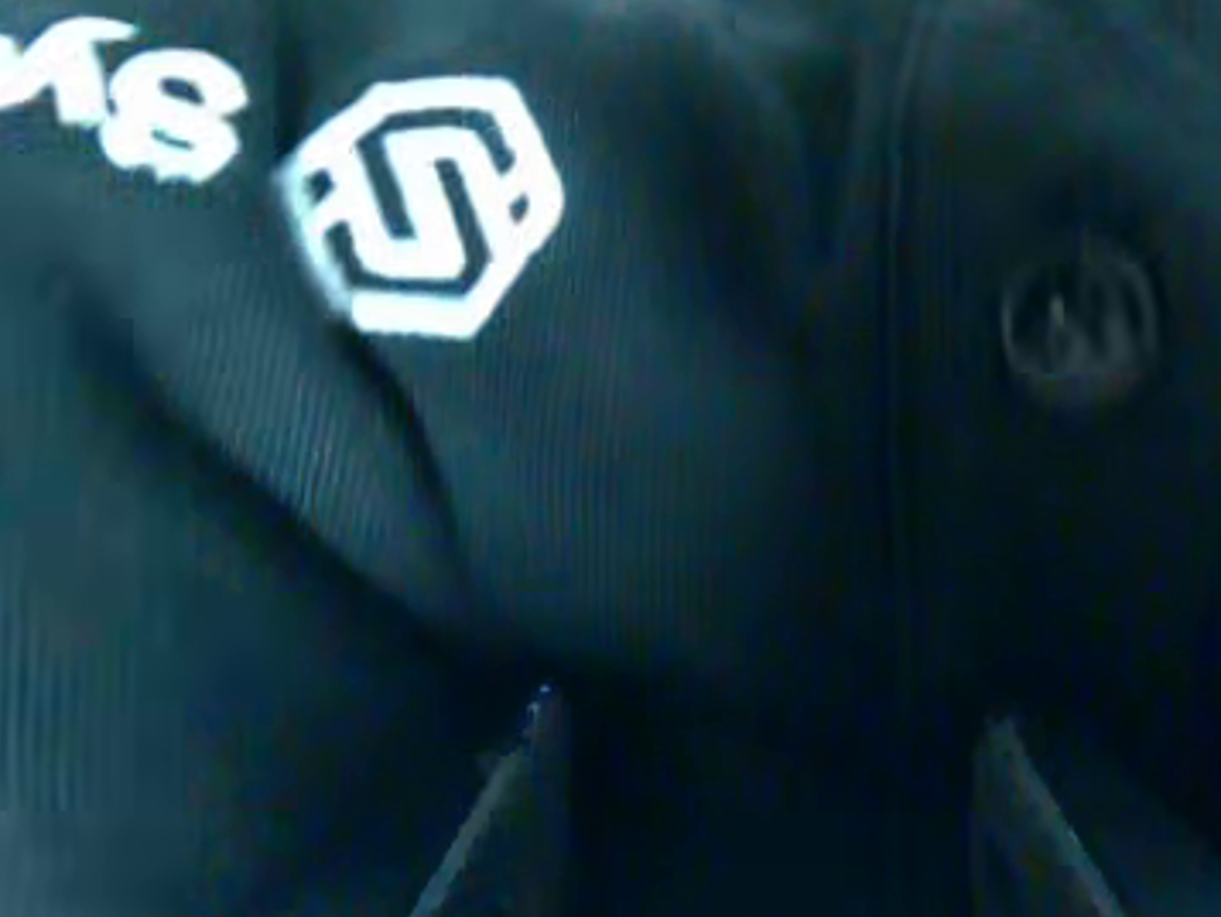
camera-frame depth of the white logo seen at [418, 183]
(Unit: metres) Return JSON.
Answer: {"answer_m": 0.097}
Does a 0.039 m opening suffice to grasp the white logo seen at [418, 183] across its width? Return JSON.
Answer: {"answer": true}
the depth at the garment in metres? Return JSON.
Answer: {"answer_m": 0.094}
